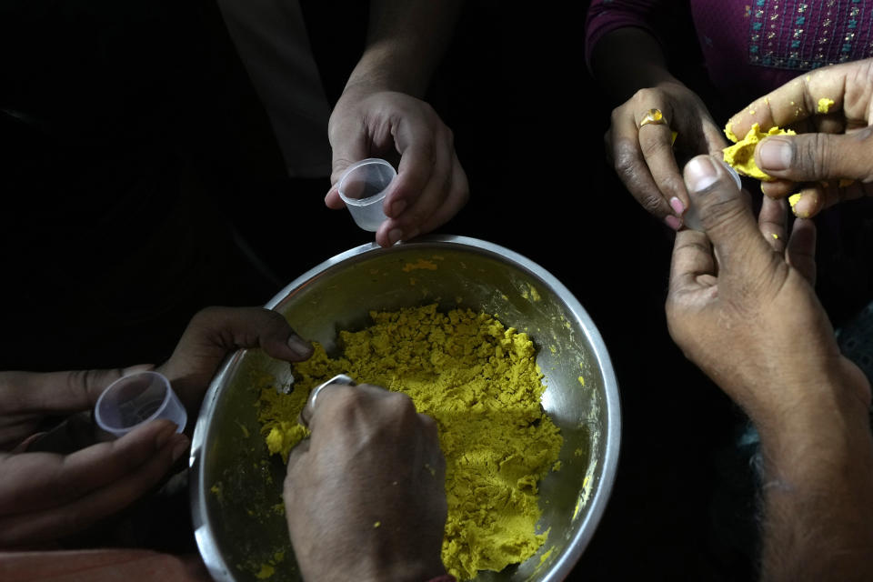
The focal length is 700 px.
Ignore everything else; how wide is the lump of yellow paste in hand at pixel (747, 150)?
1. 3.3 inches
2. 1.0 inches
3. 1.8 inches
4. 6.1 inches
2
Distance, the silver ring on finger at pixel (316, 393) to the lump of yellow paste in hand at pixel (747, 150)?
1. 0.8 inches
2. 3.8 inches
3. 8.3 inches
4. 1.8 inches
3
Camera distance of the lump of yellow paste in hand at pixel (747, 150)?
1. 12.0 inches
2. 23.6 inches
1
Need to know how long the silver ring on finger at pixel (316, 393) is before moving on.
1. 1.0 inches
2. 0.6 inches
1
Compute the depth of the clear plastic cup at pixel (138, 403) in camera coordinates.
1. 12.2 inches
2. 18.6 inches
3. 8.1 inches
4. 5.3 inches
1
